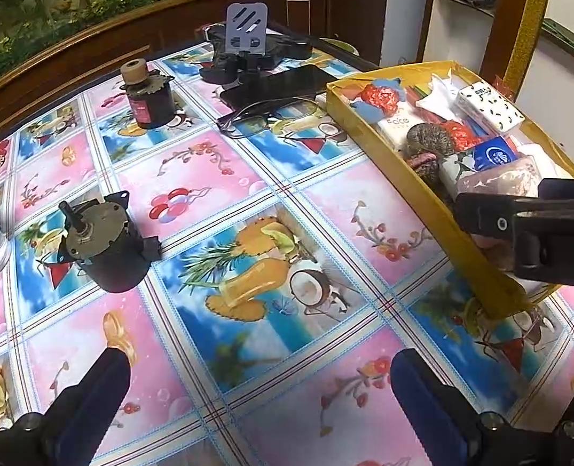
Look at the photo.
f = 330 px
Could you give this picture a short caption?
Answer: A robot gripper reaches over a colourful patterned tablecloth beside a yellow box of assorted items.
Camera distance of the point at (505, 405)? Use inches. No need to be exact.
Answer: It's about 8 inches away.
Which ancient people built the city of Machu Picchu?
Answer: The Inca
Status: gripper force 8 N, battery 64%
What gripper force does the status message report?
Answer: 8 N
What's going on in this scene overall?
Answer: A dark gripper is held over a table covered with a pink and blue patterned cloth. A yellow box packed with mixed items sits on the right, while several dark objects stand on the left and at the back of the table.
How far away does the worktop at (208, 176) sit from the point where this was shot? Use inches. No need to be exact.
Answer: 13 inches from the camera.
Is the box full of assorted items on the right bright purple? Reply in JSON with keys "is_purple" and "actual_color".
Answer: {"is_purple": false, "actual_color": "yellow"}
